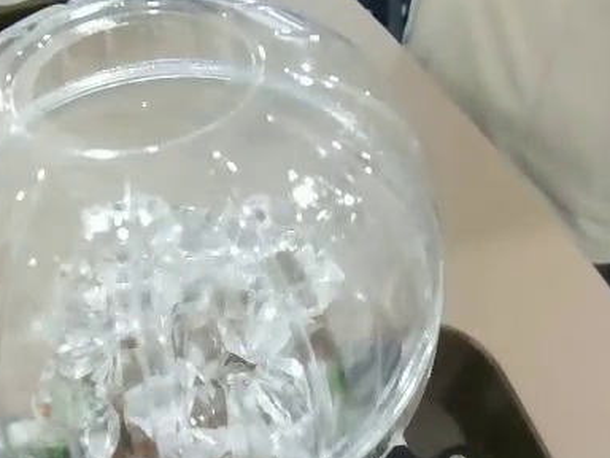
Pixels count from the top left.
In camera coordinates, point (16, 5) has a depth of 532 mm.
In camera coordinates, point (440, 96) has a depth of 400 mm.
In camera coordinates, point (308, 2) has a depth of 558 mm.
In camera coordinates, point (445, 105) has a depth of 391 mm.
